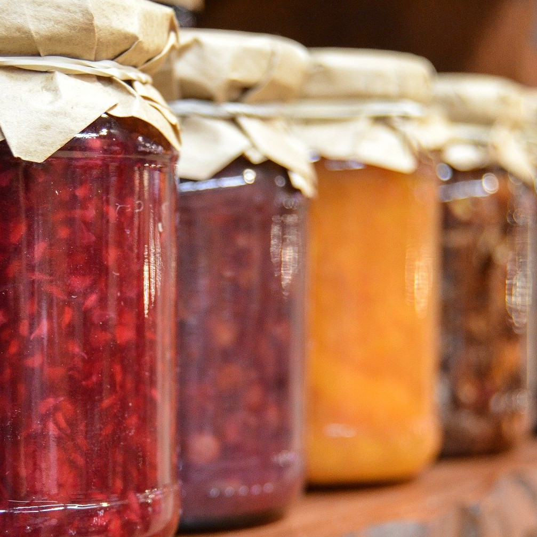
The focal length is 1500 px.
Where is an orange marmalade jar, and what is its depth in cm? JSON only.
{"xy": [369, 269], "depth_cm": 48.8}
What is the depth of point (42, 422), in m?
0.359
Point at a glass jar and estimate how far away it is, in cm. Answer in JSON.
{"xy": [239, 279], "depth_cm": 42.4}
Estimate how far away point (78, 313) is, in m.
0.361
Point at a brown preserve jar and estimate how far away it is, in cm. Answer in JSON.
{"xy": [486, 269], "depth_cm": 54.8}
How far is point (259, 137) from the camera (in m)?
0.422
